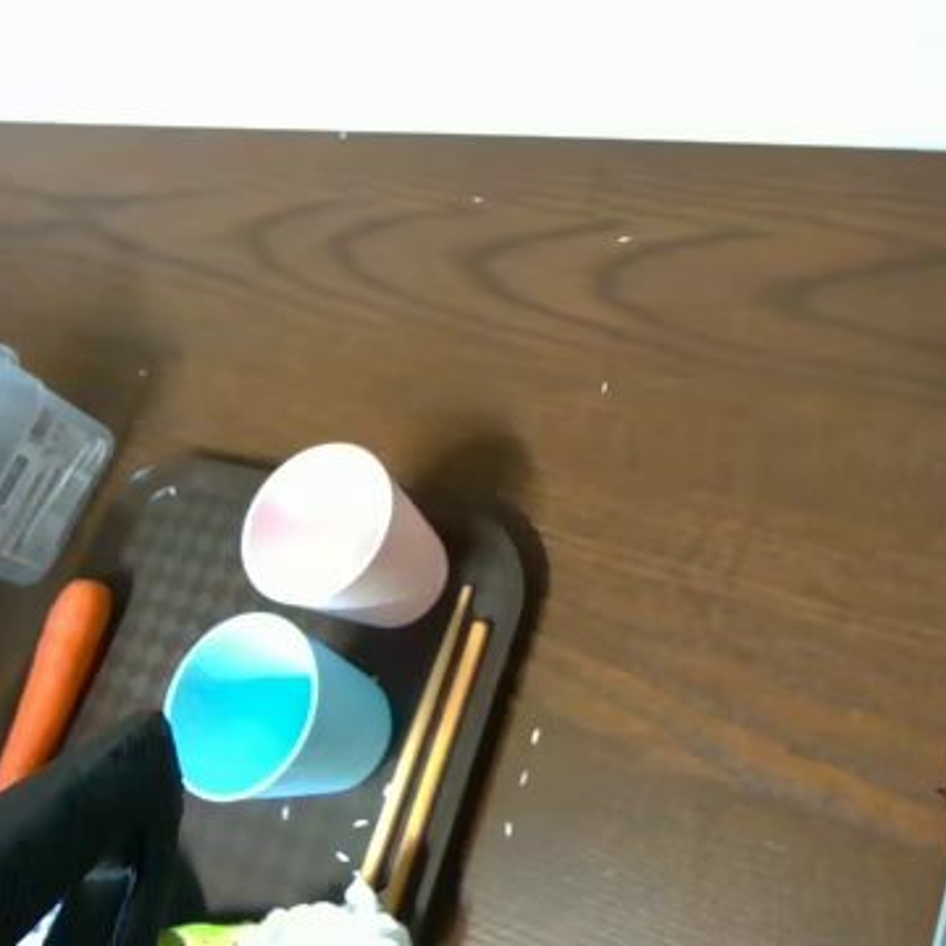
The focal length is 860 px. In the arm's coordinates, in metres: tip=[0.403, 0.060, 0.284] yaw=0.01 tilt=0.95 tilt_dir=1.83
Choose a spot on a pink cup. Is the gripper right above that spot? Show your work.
Pink cup: pixel (345, 553)
Going straight down, the gripper lands at: (811, 879)
Error right in the picture ≈ -0.194 m
Error up in the picture ≈ 0.138 m
Picture right, in the arm's axes = (cos(yaw), sin(yaw)) = (cos(0.01), sin(0.01)) = (1.000, 0.010)
Picture up, in the arm's axes = (-sin(yaw), cos(yaw)) = (-0.010, 1.000)
Move = error right × picture right + error up × picture up = -0.194 × (1.000, 0.010) + 0.138 × (-0.010, 1.000) = (-0.195, 0.136) m
Target = tip + move = (0.403, 0.060) + (-0.195, 0.136) = (0.208, 0.196) m
Distance to move = √((-0.195)² + 0.136²) = 0.238 m
Lined up (within 0.02 m)? 0.238 ≥ 0.02, so no
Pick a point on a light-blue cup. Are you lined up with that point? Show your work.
Light-blue cup: pixel (279, 718)
Going straight down, the gripper lands at: (811, 879)
Error right in the picture ≈ -0.235 m
Error up in the picture ≈ 0.068 m
Picture right, in the arm's axes = (cos(yaw), sin(yaw)) = (cos(0.01), sin(0.01)) = (1.000, 0.010)
Picture up, in the arm's axes = (-sin(yaw), cos(yaw)) = (-0.010, 1.000)
Move = error right × picture right + error up × picture up = -0.235 × (1.000, 0.010) + 0.068 × (-0.010, 1.000) = (-0.236, 0.066) m
Target = tip + move = (0.403, 0.060) + (-0.236, 0.066) = (0.167, 0.126) m
Distance to move = √((-0.236)² + 0.066²) = 0.245 m
Lined up (within 0.02 m)? 0.245 ≥ 0.02, so no
